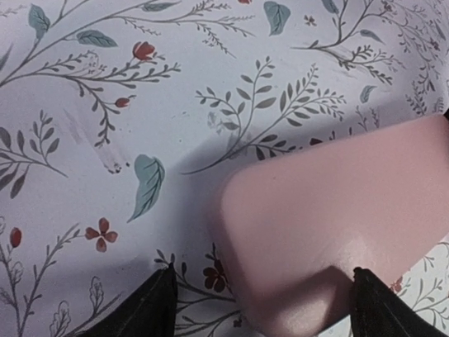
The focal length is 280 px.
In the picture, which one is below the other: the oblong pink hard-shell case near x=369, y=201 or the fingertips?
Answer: The fingertips
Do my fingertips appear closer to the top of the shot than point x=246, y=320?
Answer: Yes
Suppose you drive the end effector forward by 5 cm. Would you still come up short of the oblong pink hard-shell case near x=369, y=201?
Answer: No
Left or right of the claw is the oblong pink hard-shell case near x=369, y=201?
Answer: Right
